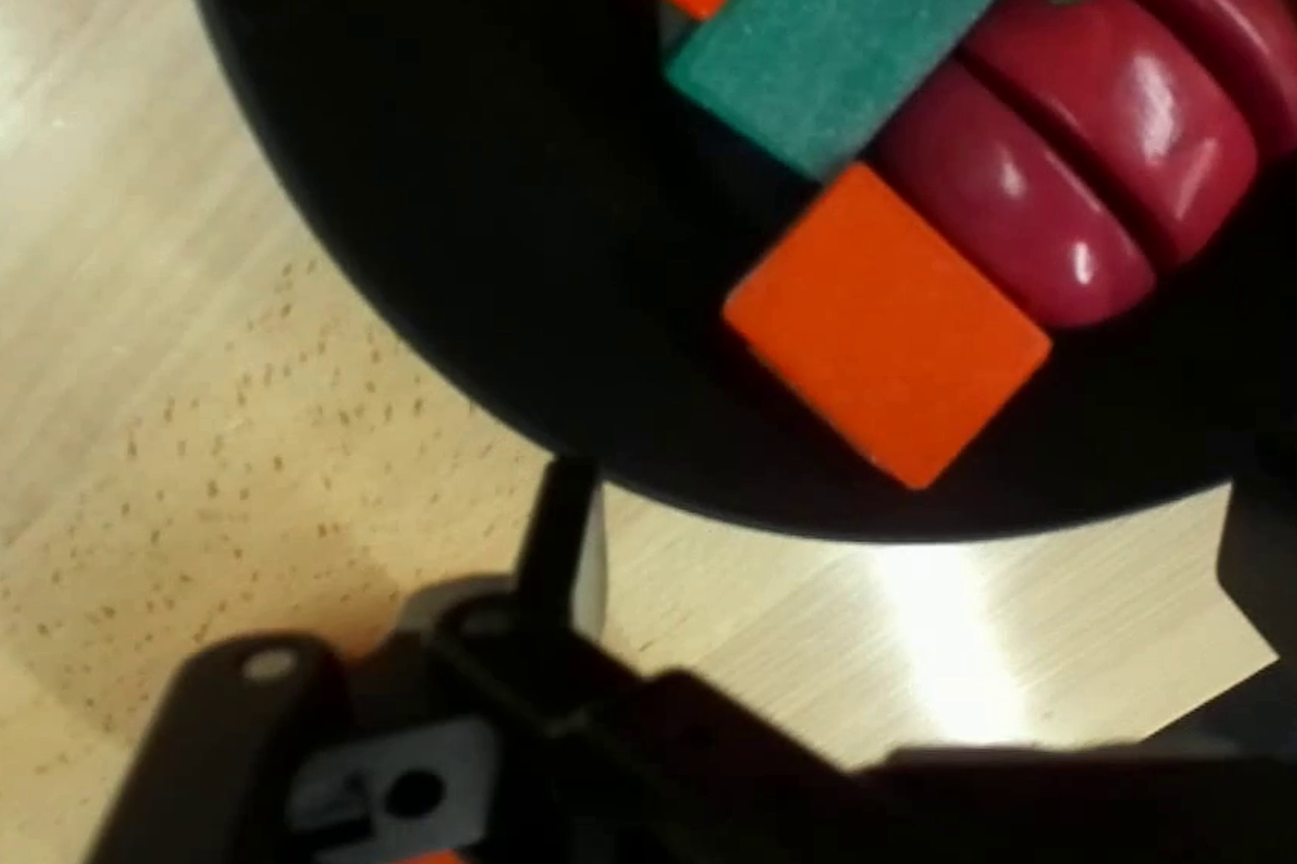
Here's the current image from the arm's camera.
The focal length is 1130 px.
| the orange-red block at x=894, y=338 breadth | 4 centimetres |
| camera depth of the black bowl at x=545, y=215 | 16 centimetres |
| estimated 3D distance, the black bowl at x=545, y=215 to the orange-red block at x=894, y=338 | 5 centimetres |
